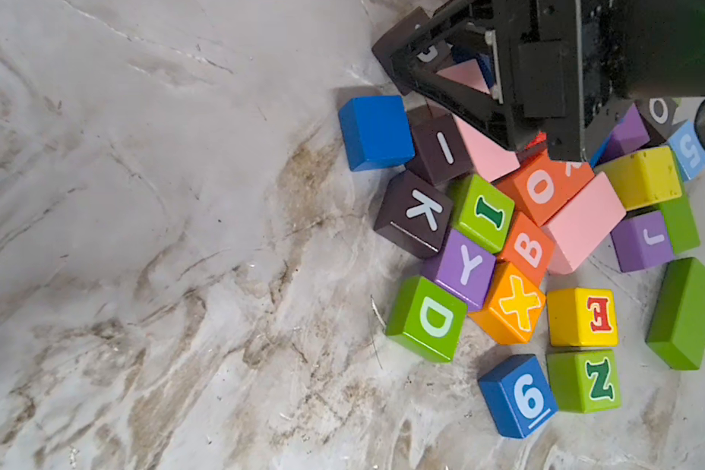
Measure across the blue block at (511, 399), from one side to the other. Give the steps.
Real size ≈ 3.2 cm
Edges: (490, 408), (548, 384)
Size in pixels = √((548 − 490)² + (408 − 384)²) = 63 px
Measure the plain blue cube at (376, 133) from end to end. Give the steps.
Real size ≈ 3.2 cm
Edges: (369, 96), (383, 167)
Size in pixels = √((383 − 369)² + (167 − 96)²) = 72 px
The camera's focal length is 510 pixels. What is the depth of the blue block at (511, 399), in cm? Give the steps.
Distance from the camera = focal length × real size / size in pixels = 510 × 3.2 / 63 = 25.9 cm
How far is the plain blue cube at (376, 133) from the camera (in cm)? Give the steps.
Distance from the camera = focal length × real size / size in pixels = 510 × 3.2 / 72 = 22.7 cm
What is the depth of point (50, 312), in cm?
19.3
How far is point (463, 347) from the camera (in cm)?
25.9
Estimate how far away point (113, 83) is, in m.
0.21
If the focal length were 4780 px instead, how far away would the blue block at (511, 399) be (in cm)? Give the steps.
Distance from the camera = focal length × real size / size in pixels = 4780 × 3.2 / 63 = 242.8 cm
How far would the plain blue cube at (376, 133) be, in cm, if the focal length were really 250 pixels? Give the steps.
Distance from the camera = focal length × real size / size in pixels = 250 × 3.2 / 72 = 11.1 cm
